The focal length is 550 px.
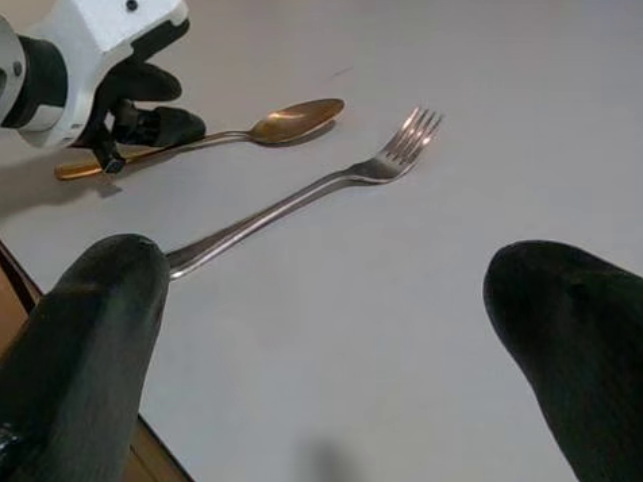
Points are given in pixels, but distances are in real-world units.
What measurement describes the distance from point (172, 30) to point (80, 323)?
219mm

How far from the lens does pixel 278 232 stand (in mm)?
275

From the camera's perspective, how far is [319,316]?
9.07 inches

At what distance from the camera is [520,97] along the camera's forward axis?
37.5 centimetres

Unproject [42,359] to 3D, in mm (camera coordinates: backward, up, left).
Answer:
(-62, -14, 32)

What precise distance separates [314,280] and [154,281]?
15.6cm

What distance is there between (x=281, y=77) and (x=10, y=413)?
1.321 ft

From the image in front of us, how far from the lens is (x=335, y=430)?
0.189 meters

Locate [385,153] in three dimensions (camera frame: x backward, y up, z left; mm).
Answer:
(-320, 51, -37)

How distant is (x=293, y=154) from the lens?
0.335 metres

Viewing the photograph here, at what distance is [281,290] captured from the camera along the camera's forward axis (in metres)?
0.243

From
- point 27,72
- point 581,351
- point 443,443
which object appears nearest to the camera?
point 581,351

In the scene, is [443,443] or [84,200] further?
[84,200]

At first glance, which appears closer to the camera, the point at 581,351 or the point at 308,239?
the point at 581,351

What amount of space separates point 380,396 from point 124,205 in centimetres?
18.5

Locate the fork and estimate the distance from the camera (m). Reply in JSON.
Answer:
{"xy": [303, 195], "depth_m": 0.292}

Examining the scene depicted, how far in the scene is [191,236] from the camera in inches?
10.87

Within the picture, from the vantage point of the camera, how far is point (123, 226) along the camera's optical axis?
288 millimetres

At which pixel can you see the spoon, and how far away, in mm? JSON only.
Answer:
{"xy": [289, 119], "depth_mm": 356}
